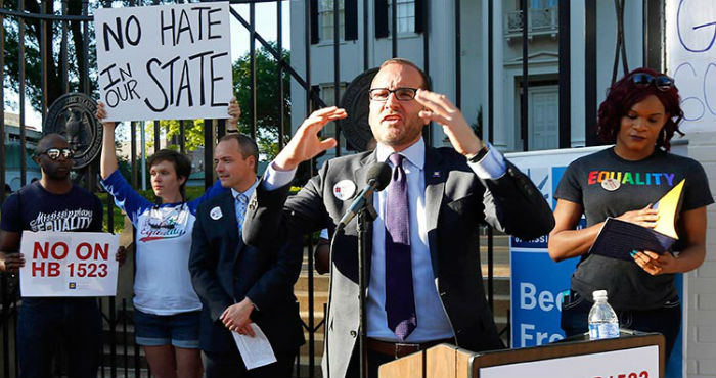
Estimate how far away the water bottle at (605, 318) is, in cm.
217.6
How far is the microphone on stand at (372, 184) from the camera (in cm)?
206.8
